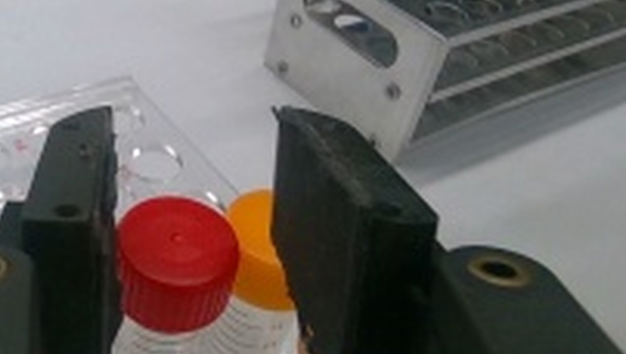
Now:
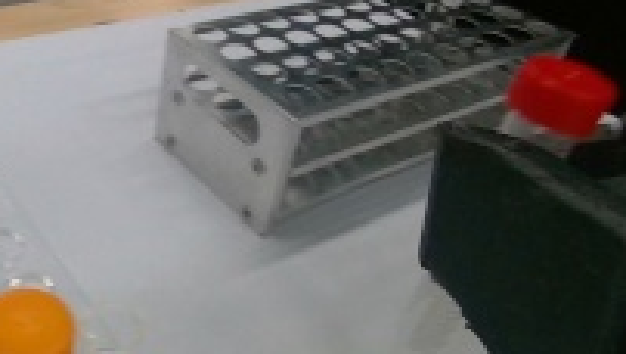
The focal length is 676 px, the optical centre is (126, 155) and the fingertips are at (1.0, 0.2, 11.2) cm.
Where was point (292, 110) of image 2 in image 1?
[440, 29]
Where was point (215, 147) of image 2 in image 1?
[339, 72]
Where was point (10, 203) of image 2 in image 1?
[157, 116]
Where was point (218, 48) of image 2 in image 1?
out of view
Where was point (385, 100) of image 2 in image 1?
[536, 21]
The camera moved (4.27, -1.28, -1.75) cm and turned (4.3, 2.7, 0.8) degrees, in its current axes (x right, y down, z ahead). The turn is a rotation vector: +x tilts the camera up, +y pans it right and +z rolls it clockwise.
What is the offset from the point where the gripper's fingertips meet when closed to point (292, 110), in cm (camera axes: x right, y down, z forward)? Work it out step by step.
Match in image 1: (440, 29)
Lens distortion: small
Corrected for the turn = (440, 29) rotated by (-4.3, -2.7, -0.8) degrees = (397, 79)
Shift in x = 397 - 292 = 105 px
Pixels from centre = 397 - 126 = 271 px
Depth = (focal length * move right - pixels from centre * move ahead) / shift = (676 * 4.27 - 271 * (-1.75)) / 105 = (2886.52 - (-474.25)) / 105 = 3360.77 / 105 = 32.0 cm
Right of the camera = (x - centre x) * depth / focal length = (292 - 126) * 32.0 / 676 = 7.9 cm
Down from the camera = (y - centre y) * depth / focal length = (110 - 155) * 32.0 / 676 = -2.1 cm
Offset = (right, down, depth) - fingertips = (7.9, -2.1, 32.0) - (1.0, 0.2, 11.2) = (6.9, -2.3, 20.8) cm
Between the fingers? no
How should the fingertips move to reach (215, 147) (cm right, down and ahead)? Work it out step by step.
Match in image 1: (339, 72)
Lens distortion: small
Corrected for the turn = (339, 72) rotated by (-4.3, -2.7, -0.8) degrees = (302, 121)
Shift in x = 302 - 215 = 87 px
Pixels from centre = 302 - 126 = 176 px
Depth = (focal length * move right - pixels from centre * move ahead) / shift = (676 * 4.27 - 176 * (-1.75)) / 87 = (2886.52 - (-308)) / 87 = 3194.52 / 87 = 36.7 cm
Right of the camera = (x - centre x) * depth / focal length = (215 - 126) * 36.7 / 676 = 4.8 cm
Down from the camera = (y - centre y) * depth / focal length = (147 - 155) * 36.7 / 676 = -0.4 cm
Offset = (right, down, depth) - fingertips = (4.8, -0.4, 36.7) - (1.0, 0.2, 11.2) = (3.8, -0.6, 25.5) cm
Between the fingers? no
